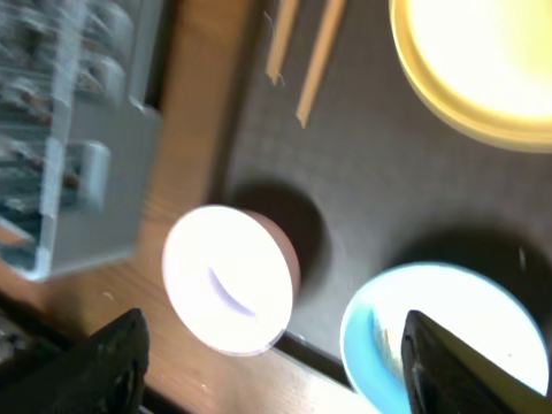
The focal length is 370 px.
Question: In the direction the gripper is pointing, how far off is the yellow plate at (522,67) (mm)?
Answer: 177mm

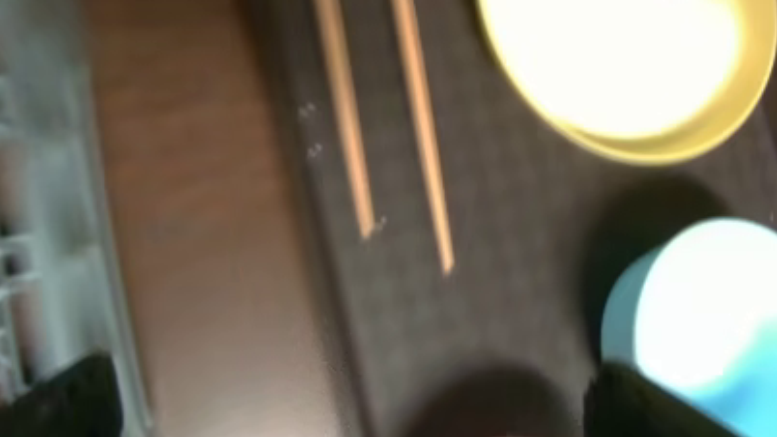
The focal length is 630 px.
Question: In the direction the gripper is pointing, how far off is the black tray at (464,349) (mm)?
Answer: 167mm

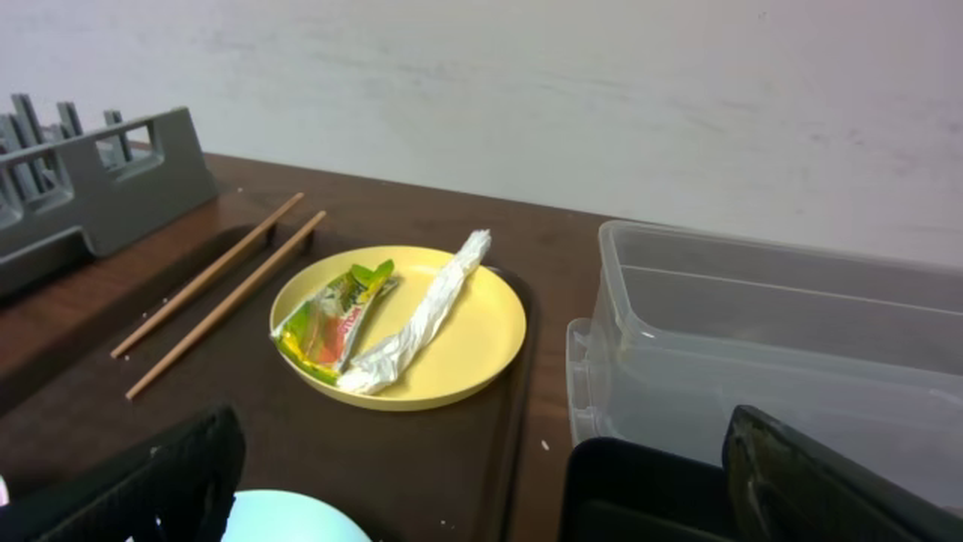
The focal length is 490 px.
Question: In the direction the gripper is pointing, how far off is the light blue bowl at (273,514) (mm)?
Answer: 63mm

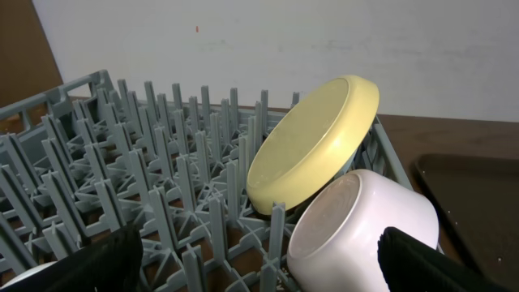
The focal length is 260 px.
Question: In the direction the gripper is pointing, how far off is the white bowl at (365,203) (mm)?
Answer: 63mm

